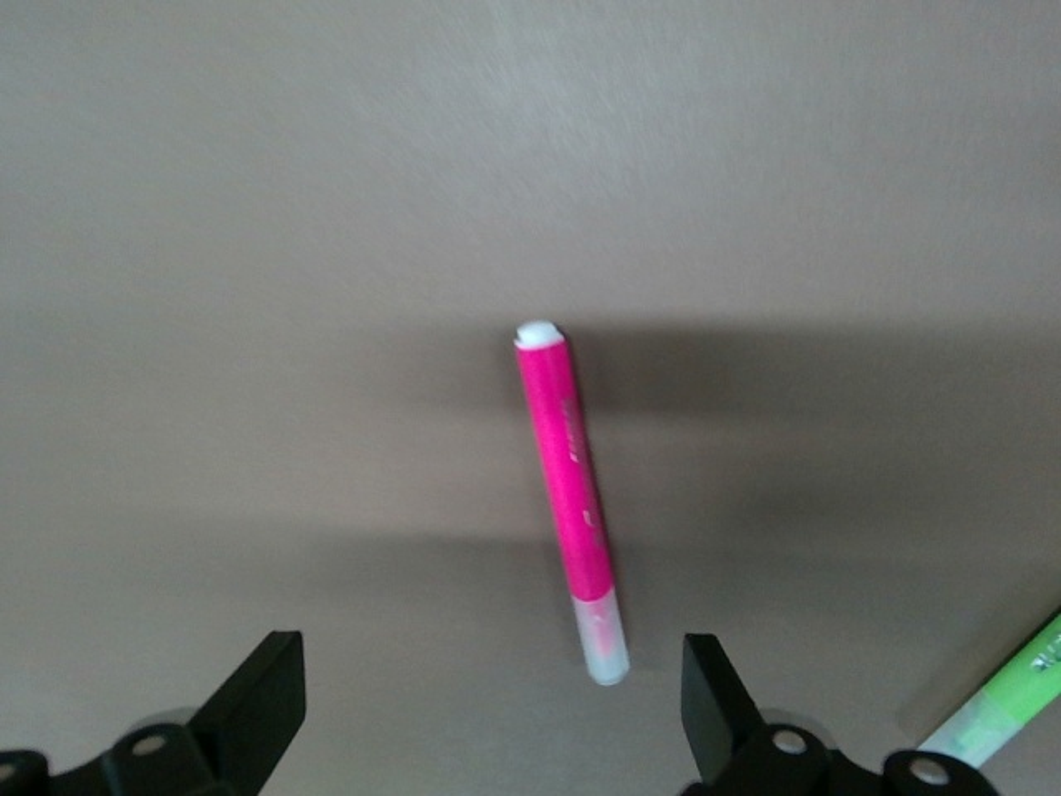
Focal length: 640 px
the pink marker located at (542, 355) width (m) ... 0.015
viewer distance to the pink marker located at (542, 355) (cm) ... 20.2
